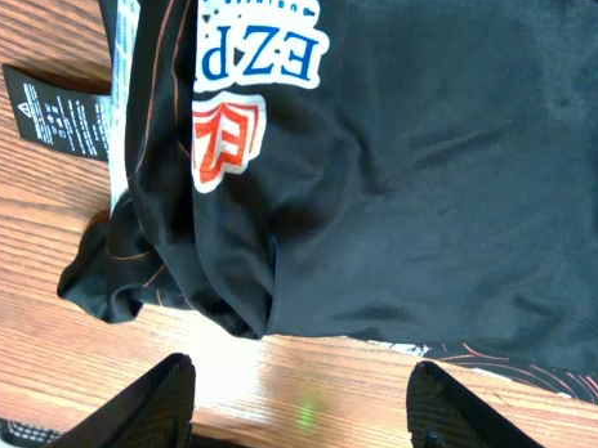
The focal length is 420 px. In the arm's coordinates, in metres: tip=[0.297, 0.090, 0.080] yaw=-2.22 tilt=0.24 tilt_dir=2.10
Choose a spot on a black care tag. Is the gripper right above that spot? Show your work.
Black care tag: at (63, 120)
Where the gripper would land: (320, 207)
Error right in the picture ~ -0.096 m
Error up in the picture ~ 0.020 m
Picture right, in the arm's axes = (cos(yaw), sin(yaw)) = (cos(-2.22), sin(-2.22)) = (-0.605, -0.797)
Picture up, in the arm's axes = (-sin(yaw), cos(yaw)) = (0.797, -0.605)
Move = error right * picture right + error up * picture up = -0.096 * (-0.605, -0.797) + 0.020 * (0.797, -0.605) = (0.074, 0.064) m
New position = tip + move = (0.297, 0.090) + (0.074, 0.064) = (0.371, 0.154) m
Length of the move = sqrt(0.074**2 + 0.064**2) = 0.098 m
Lined up (within 0.02 m)? 0.098 >= 0.02, so no
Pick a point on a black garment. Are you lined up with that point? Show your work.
Black garment: at (464, 197)
Where the gripper would land: (320, 207)
Error right in the picture ~ 0.051 m
Error up in the picture ~ 0.002 m
Picture right, in the arm's axes = (cos(yaw), sin(yaw)) = (cos(-2.22), sin(-2.22)) = (-0.605, -0.797)
Picture up, in the arm's axes = (-sin(yaw), cos(yaw)) = (0.797, -0.605)
Move = error right * picture right + error up * picture up = 0.051 * (-0.605, -0.797) + 0.002 * (0.797, -0.605) = (-0.029, -0.042) m
New position = tip + move = (0.297, 0.090) + (-0.029, -0.042) = (0.268, 0.048) m
Length of the move = sqrt((-0.029)**2 + (-0.042)**2) = 0.051 m
Lined up (within 0.02 m)? 0.051 >= 0.02, so no
